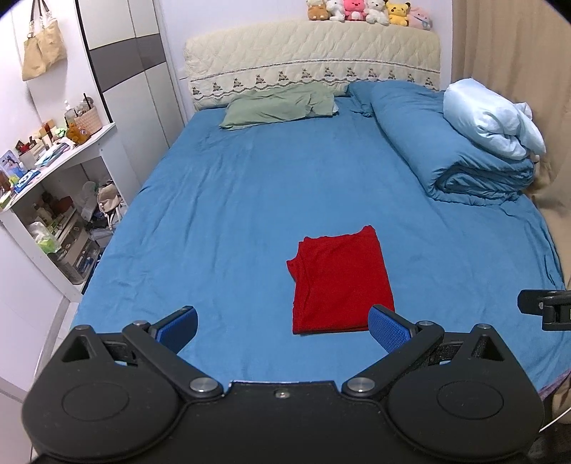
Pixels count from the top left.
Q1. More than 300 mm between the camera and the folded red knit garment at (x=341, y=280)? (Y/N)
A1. Y

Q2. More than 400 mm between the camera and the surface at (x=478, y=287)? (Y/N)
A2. Y

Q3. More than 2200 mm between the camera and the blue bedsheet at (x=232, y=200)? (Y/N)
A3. N

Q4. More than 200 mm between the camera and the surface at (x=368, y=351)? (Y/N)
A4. Y

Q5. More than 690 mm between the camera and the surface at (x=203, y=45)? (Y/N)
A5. Y

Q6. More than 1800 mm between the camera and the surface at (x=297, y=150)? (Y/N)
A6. N

